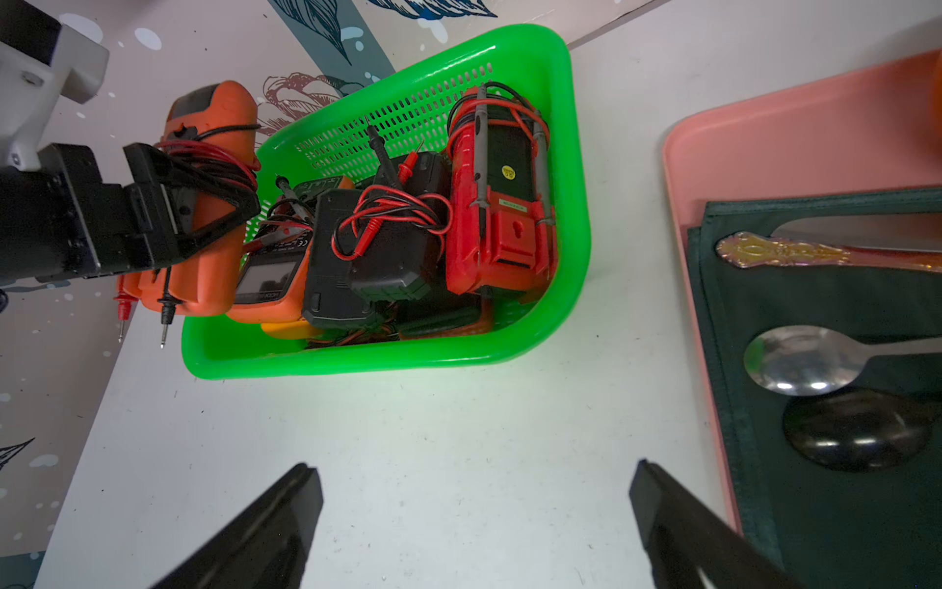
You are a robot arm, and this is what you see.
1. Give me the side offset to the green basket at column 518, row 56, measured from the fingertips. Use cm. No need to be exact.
right by 4
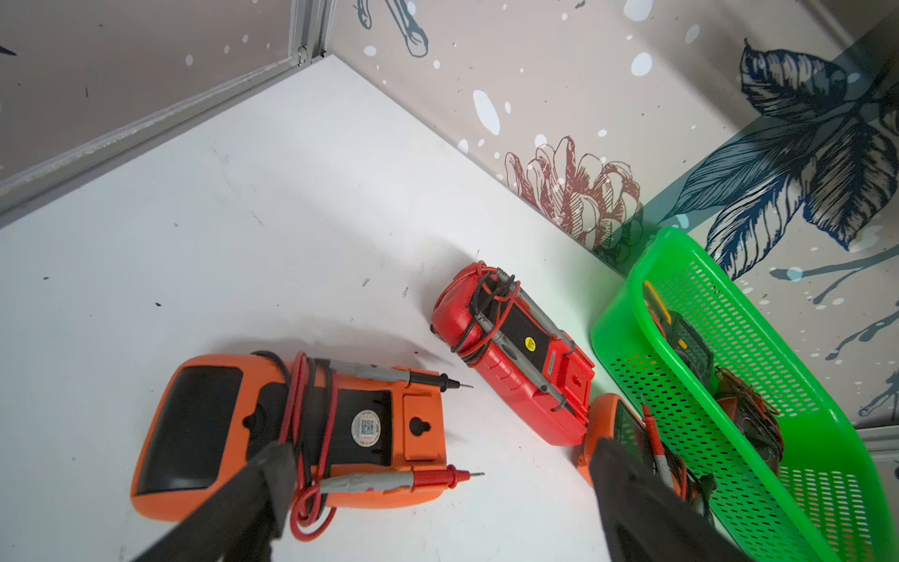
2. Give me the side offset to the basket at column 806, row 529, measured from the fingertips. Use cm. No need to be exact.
right by 32
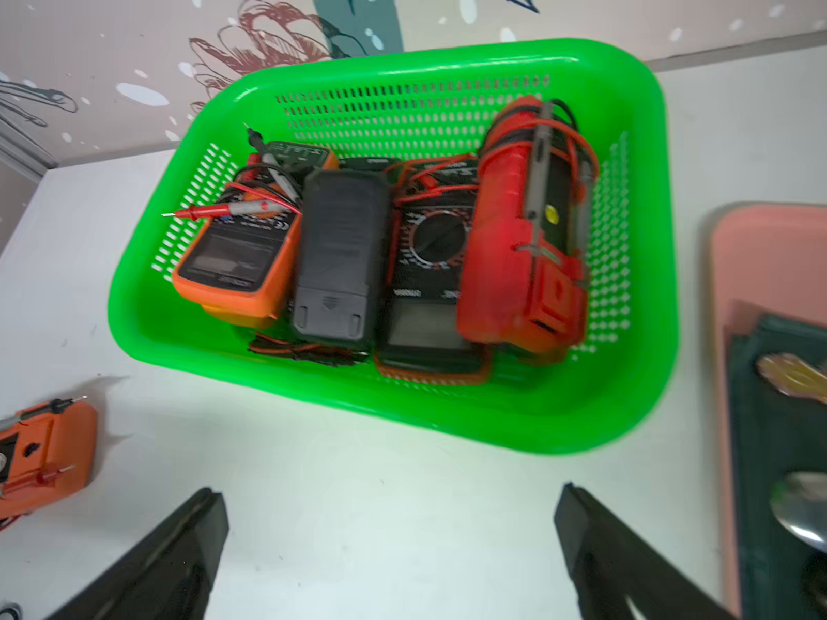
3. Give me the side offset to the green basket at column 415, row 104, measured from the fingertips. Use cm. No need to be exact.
right by 2
